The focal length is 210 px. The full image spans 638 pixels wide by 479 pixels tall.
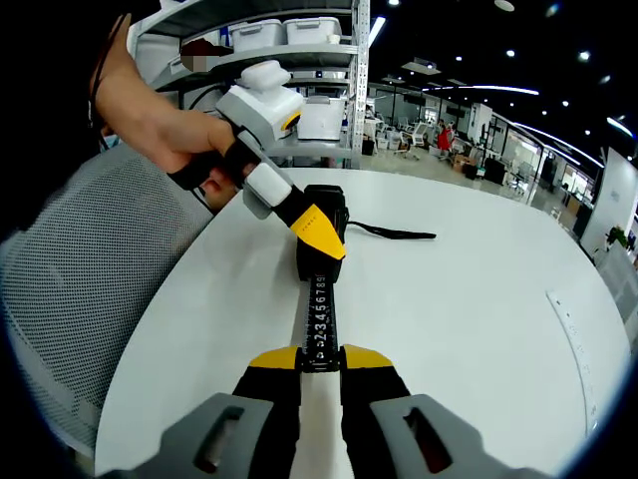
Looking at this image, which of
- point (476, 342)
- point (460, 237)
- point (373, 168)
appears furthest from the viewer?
point (373, 168)

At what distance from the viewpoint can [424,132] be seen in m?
3.97

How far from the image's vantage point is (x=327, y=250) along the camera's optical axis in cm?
17.8

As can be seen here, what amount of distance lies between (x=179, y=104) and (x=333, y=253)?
204.4 cm

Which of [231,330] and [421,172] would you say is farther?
[421,172]

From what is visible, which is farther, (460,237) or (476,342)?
(460,237)

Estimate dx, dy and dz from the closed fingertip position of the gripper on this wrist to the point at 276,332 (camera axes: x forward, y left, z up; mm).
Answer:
(48, 45, -14)

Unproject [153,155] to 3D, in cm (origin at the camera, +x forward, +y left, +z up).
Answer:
(14.6, 17.3, 9.3)

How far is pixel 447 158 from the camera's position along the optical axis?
399.1 centimetres

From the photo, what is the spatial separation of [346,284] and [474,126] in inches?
254.83

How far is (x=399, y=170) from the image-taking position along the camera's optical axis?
3.18 metres

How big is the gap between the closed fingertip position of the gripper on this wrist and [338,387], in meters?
0.05

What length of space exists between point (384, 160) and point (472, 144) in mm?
2433

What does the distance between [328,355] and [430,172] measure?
3.98 m

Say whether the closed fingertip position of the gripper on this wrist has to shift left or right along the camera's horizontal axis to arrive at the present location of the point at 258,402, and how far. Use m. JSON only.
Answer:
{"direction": "left", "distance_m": 0.026}

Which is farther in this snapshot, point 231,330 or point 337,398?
point 231,330

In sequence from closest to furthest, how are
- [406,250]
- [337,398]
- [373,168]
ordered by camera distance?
[337,398] < [406,250] < [373,168]

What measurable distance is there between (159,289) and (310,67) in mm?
1568

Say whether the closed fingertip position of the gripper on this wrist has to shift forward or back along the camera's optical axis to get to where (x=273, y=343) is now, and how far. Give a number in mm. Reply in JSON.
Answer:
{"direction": "forward", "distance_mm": 38}

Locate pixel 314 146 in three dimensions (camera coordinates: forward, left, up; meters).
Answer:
(0.976, 0.043, 0.507)

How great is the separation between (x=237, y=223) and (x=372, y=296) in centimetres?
23.4

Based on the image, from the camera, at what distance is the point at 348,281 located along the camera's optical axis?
226mm

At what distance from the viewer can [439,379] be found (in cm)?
13.3

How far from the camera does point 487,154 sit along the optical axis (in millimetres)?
3418

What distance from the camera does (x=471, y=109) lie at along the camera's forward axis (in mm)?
3926

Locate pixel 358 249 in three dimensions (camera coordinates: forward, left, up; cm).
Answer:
(27.1, -4.6, -0.4)

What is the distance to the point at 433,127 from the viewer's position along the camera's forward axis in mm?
4064
